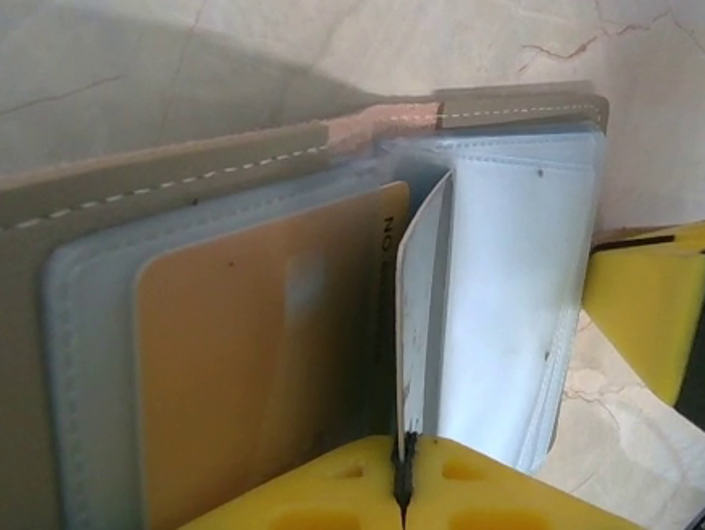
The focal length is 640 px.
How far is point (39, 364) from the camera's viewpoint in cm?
7.5

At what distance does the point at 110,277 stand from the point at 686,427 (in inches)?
11.15

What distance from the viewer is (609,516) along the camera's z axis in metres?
0.07

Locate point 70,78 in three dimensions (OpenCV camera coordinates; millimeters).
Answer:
(-35, -23, 79)

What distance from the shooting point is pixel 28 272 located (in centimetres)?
7.5

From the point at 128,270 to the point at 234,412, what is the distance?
0.092 feet

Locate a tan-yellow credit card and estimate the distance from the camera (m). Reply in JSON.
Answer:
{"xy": [249, 362], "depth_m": 0.095}

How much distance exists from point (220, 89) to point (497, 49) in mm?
64

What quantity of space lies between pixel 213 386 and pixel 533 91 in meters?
0.10

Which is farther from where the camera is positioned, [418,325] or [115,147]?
[418,325]

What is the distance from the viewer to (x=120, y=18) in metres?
0.08

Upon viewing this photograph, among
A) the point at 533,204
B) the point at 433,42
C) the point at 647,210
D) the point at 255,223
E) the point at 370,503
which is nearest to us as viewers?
the point at 370,503

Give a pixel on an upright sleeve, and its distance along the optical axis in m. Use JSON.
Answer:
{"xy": [426, 281], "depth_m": 0.123}

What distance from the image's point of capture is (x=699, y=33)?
0.18m

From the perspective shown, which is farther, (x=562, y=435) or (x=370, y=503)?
(x=562, y=435)

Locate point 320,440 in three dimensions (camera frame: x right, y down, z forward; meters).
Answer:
(-0.005, 0.029, 0.109)

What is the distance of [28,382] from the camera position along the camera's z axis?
7.5 centimetres

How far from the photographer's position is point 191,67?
0.289ft

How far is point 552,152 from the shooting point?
5.36 inches
